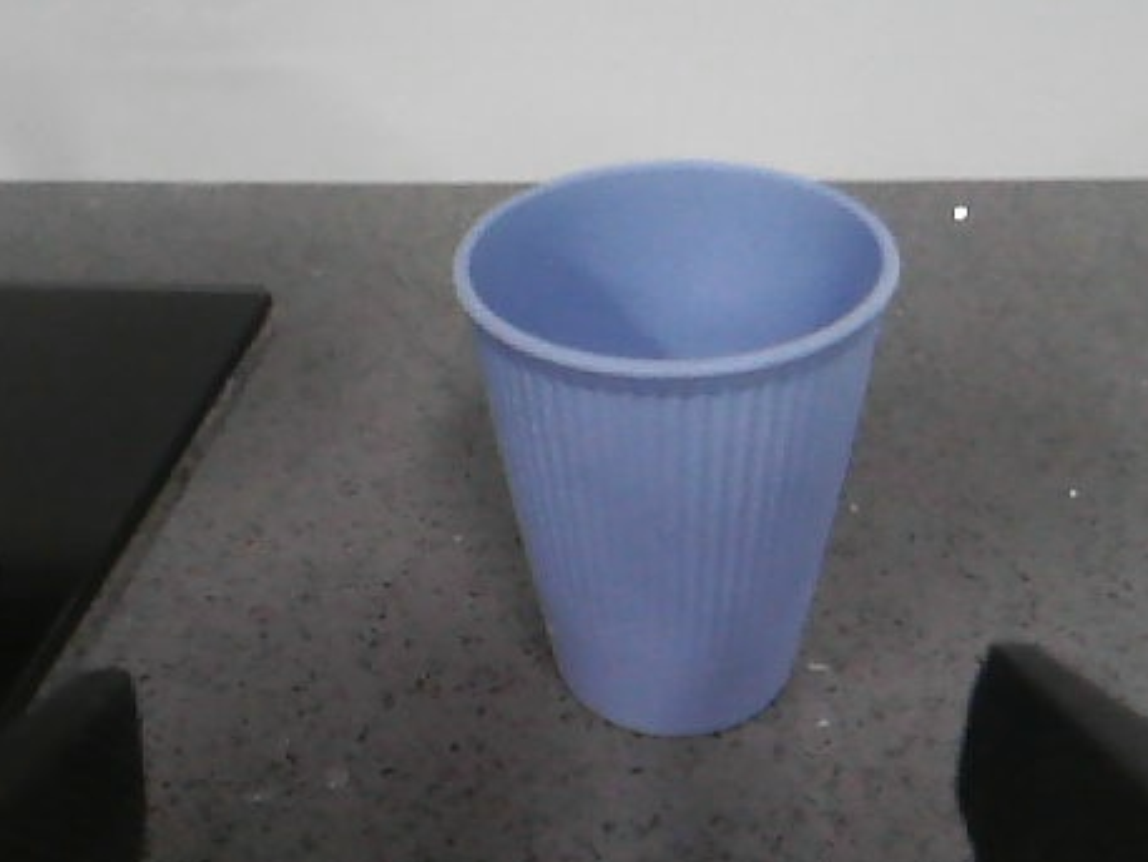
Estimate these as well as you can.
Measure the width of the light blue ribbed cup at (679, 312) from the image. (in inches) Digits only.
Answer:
2.7
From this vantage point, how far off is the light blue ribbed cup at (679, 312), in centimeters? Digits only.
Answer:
27.9
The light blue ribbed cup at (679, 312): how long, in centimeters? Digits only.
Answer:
11.9
